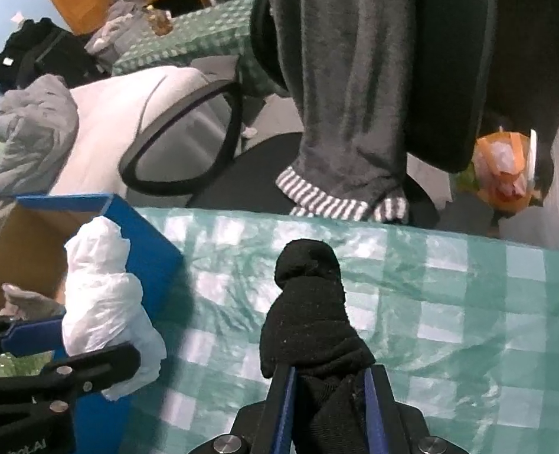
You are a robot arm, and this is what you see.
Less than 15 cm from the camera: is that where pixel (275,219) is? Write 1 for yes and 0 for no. 0
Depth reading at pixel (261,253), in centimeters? Roughly 33.8 cm.
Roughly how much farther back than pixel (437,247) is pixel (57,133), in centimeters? Looks like 81.0 cm.
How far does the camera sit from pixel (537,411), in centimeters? Somewhere near 18.9 cm.
